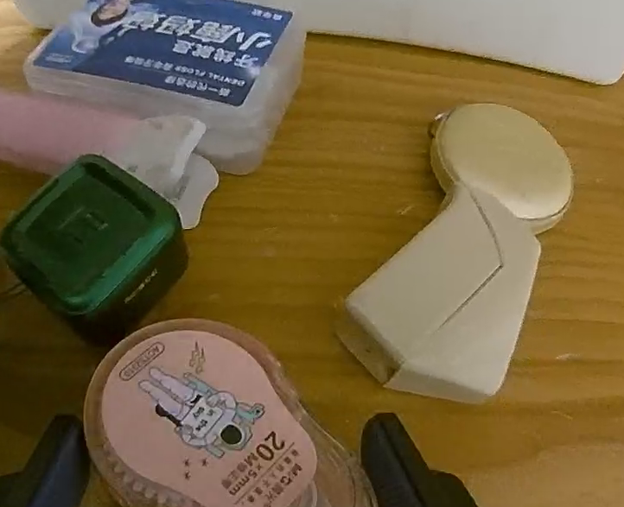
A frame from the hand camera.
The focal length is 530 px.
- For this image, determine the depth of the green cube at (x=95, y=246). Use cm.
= 11.7
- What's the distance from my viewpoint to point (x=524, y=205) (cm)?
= 16.6
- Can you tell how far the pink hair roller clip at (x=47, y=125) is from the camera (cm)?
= 15.5
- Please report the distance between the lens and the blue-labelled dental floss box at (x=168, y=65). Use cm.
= 15.9
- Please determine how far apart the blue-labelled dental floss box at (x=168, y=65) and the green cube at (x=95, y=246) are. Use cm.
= 7.2
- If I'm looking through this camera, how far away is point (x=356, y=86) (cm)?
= 20.6
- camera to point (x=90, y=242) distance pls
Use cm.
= 11.7
